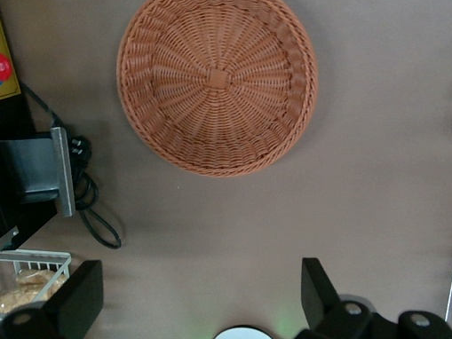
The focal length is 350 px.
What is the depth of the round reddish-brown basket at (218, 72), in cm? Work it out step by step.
Actual span: about 28.7 cm
Edges: (117, 75), (316, 75)
Apparent span = 316 - 117 = 199 px
Depth = focal length * actual span / apparent span = 350 * 28.7 / 199 = 50.5 cm
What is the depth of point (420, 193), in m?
0.587
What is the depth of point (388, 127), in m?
0.554
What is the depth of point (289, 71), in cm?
51.6
